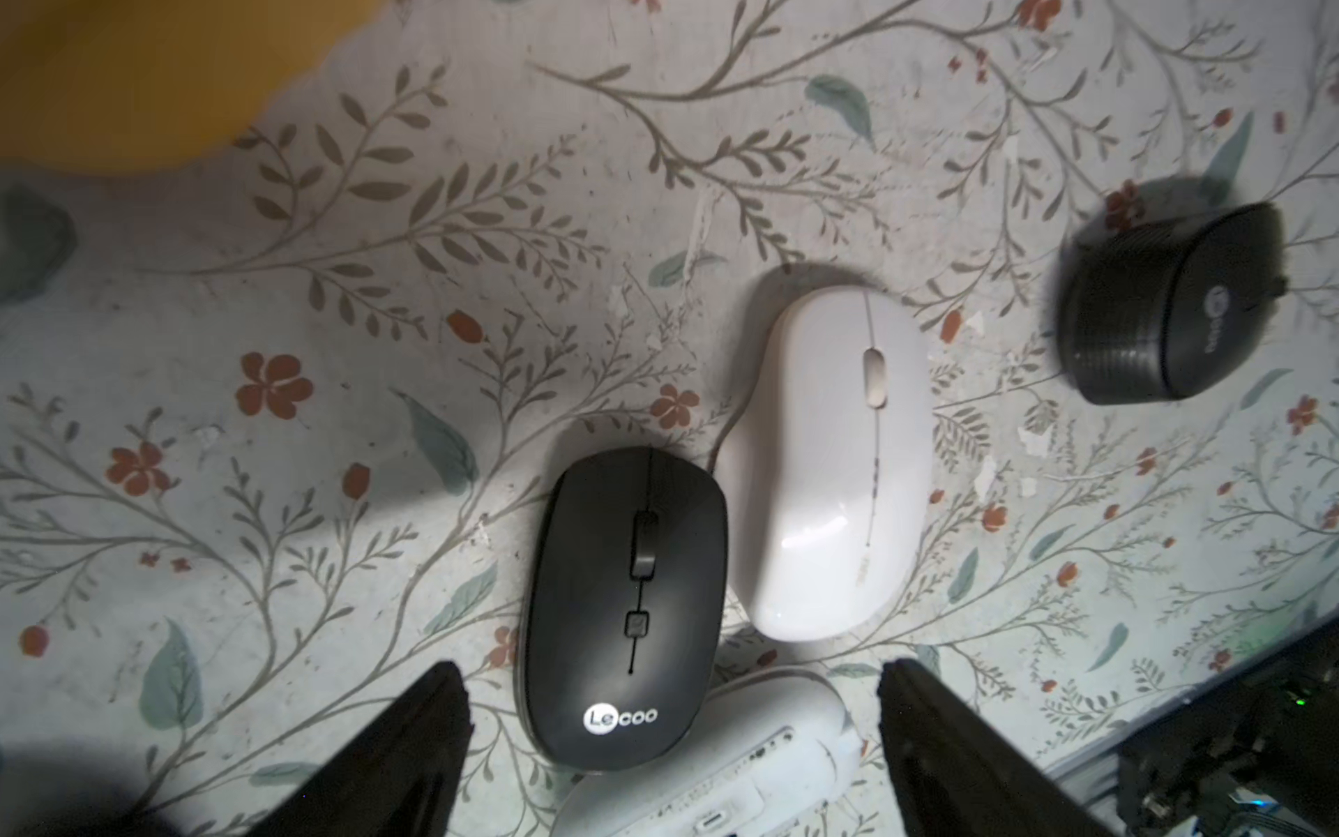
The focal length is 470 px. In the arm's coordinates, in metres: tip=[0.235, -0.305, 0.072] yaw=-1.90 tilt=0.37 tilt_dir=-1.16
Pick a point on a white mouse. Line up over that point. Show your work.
White mouse: pixel (825, 457)
Where the gripper would land: (634, 590)
Offset right in the image ≈ 0.053 m
Offset up in the image ≈ 0.032 m
Image right, in the arm's axes = (cos(yaw), sin(yaw)) = (cos(-1.90), sin(-1.90)) = (-0.323, -0.946)
Image up, in the arm's axes = (-sin(yaw), cos(yaw)) = (0.946, -0.323)
Move = offset right * image right + offset up * image up = 0.053 * (-0.323, -0.946) + 0.032 * (0.946, -0.323) = (0.013, -0.060) m
Goal = tip + move = (0.235, -0.305) + (0.013, -0.060) = (0.248, -0.365) m
Length of the move = sqrt(0.013^2 + (-0.060)^2) = 0.061 m
Lined up before moving (within 0.02 m)? 0.061 >= 0.02, so no
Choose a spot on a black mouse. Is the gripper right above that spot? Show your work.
Black mouse: pixel (621, 617)
Where the gripper would land: (634, 590)
Offset right in the image ≈ -0.004 m
Offset up in the image ≈ -0.007 m
Image right, in the arm's axes = (cos(yaw), sin(yaw)) = (cos(-1.90), sin(-1.90)) = (-0.323, -0.946)
Image up, in the arm's axes = (-sin(yaw), cos(yaw)) = (0.946, -0.323)
Move = offset right * image right + offset up * image up = -0.004 * (-0.323, -0.946) + (-0.007) * (0.946, -0.323) = (-0.005, 0.006) m
Goal = tip + move = (0.235, -0.305) + (-0.005, 0.006) = (0.230, -0.299) m
Length of the move = sqrt((-0.005)^2 + 0.006^2) = 0.008 m
Lined up (within 0.02 m)? 0.008 < 0.02, so yes
